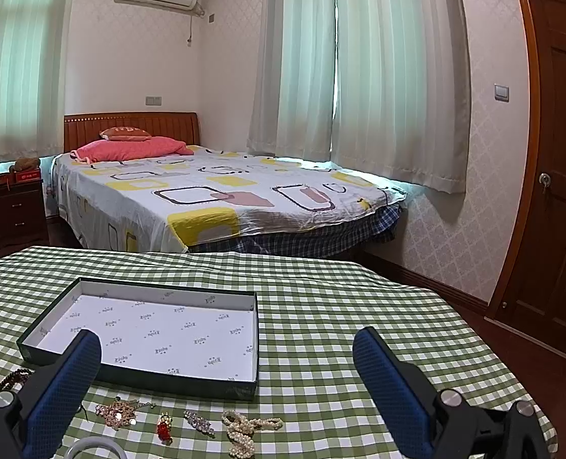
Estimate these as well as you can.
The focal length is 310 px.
distance from camera to the spot at pixel (79, 161) (centimeters)? Leave out the unit.
186.0

distance from camera to the spot at pixel (370, 237) (centimeters)? Leave out the unit.
158.1

distance from camera to the spot at pixel (456, 377) (centimeters)? Leave out the unit.
39.1

distance from camera to the spot at pixel (129, 405) (centimeters)? Leave out the unit.
28.4

distance from camera to the spot at pixel (216, 89) (centimeters)? Leave out the unit.
275.5

distance from camera to the spot at pixel (400, 416) (centimeters)? Leave out the unit.
7.5

From this vantage point, how far off is the spot at pixel (369, 415) (centimeters)? Leave out the unit.
32.1

